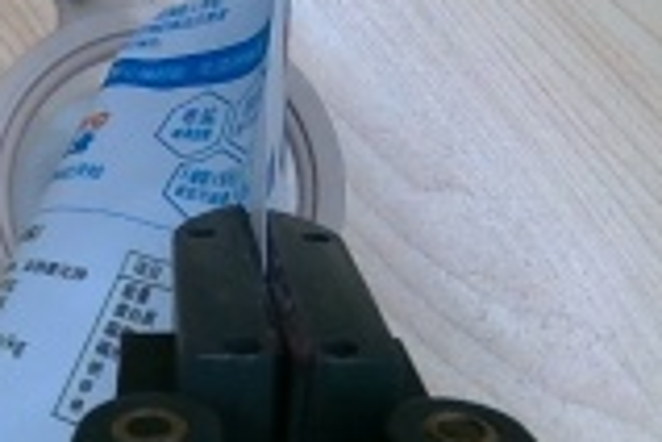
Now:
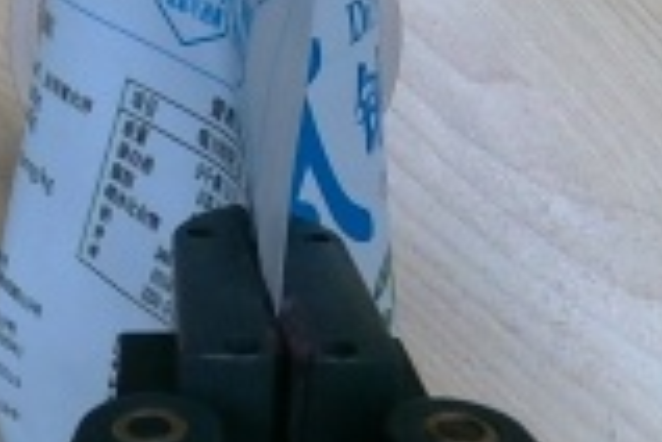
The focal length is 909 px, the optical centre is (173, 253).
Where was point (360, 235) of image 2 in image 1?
hidden
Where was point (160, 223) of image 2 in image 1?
hidden
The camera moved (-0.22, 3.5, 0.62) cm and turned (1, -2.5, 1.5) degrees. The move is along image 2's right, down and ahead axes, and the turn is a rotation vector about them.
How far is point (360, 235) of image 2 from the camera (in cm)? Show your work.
Same point in image 1: hidden, so can't triangulate
Depth ≈ 13.4 cm
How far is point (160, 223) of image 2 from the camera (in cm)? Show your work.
Same point in image 1: hidden, so can't triangulate
Depth ≈ 13.7 cm
